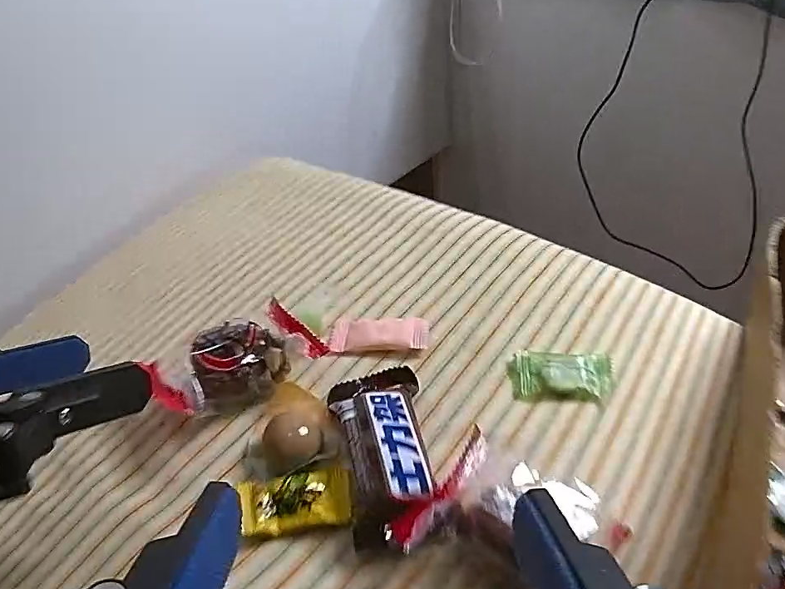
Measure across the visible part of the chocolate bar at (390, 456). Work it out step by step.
Actual size ≈ 2.8 cm
Edge pixels: (351, 464), (425, 450)
Size in the image = √((425 − 351)² + (464 − 450)²) = 75 px
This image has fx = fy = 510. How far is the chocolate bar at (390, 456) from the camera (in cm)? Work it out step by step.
Depth = focal length × actual size ÷ size in the image = 510 × 2.8 ÷ 75 = 19.0 cm
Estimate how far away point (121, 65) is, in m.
0.296
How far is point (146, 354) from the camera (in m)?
0.267
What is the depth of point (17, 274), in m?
0.307
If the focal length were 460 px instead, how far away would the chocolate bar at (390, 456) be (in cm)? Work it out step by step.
Depth = focal length × actual size ÷ size in the image = 460 × 2.8 ÷ 75 = 17.2 cm
